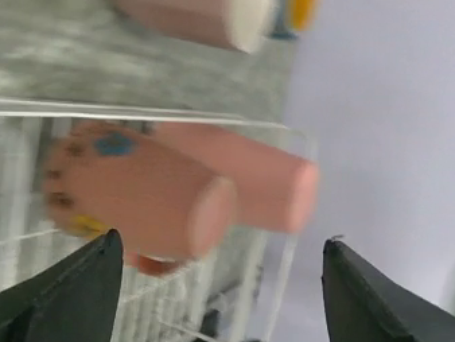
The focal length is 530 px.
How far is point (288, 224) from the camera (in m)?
0.402
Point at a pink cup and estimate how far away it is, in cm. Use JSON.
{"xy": [112, 178], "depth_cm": 31.6}
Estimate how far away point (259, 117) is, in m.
0.781
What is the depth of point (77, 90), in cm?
40.6
